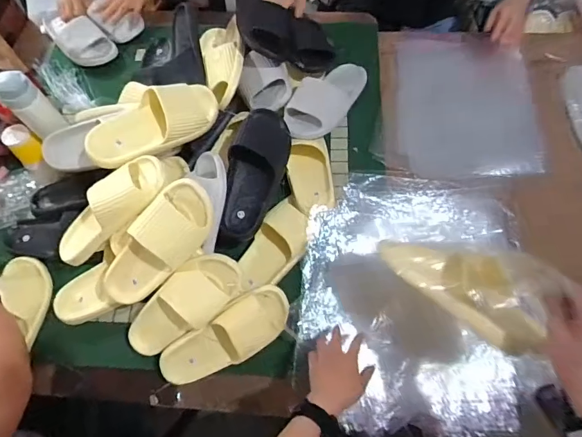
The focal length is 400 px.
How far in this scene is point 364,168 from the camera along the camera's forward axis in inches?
33.04

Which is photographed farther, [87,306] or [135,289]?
[87,306]

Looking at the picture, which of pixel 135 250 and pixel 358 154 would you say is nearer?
pixel 135 250

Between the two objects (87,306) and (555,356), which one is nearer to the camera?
(555,356)

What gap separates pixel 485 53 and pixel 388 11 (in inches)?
14.68

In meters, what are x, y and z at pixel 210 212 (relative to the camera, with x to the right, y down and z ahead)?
(-0.133, -0.010, 0.656)

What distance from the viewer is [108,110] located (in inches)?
31.47

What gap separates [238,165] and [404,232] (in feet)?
1.117

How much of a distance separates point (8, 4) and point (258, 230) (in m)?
0.866

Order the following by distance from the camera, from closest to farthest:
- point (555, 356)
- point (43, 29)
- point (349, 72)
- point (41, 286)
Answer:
point (555, 356) < point (41, 286) < point (349, 72) < point (43, 29)

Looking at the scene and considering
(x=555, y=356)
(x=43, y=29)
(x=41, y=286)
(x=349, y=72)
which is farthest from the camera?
(x=43, y=29)

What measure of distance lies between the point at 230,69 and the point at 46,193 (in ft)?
1.506

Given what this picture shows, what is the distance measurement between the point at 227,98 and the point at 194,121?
9.7 cm

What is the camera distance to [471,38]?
922mm

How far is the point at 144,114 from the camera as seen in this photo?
74.4 centimetres

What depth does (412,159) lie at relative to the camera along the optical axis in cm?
124.0

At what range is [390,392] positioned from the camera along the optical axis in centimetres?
66.1

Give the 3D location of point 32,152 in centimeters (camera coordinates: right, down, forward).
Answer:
(-54.2, -13.8, 83.7)

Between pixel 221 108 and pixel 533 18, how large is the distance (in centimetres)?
86.3

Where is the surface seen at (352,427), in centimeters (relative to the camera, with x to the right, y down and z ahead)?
(10.3, 34.6, 66.2)

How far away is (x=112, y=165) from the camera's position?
713 mm

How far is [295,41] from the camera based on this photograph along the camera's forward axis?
0.878 m

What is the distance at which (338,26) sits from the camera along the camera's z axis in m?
0.887
